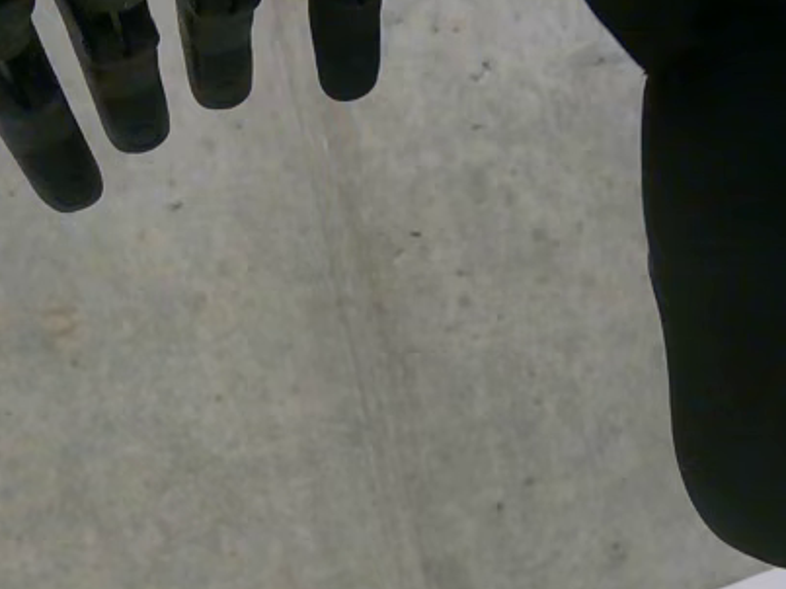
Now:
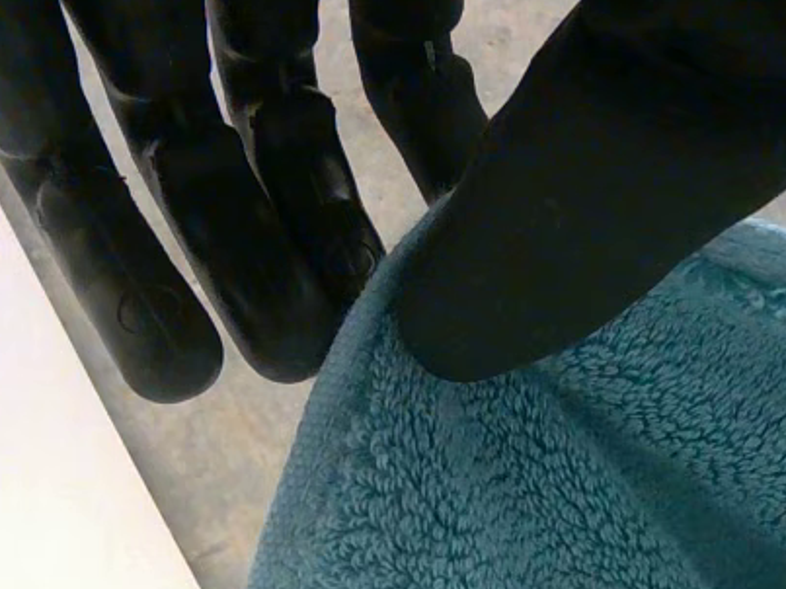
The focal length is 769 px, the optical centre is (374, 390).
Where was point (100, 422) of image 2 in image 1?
out of view
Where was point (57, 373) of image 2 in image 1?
out of view
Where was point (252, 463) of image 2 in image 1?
out of view
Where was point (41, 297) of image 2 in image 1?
out of view
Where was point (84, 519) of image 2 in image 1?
out of view
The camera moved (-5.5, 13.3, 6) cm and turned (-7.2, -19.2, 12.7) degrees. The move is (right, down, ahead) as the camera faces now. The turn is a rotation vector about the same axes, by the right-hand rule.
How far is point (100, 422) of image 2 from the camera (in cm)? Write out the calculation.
Match in image 1: out of view, so can't triangulate
Estimated depth ≈ 63.1 cm
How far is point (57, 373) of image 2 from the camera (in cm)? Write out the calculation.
Match in image 1: out of view, so can't triangulate
Estimated depth ≈ 60.7 cm
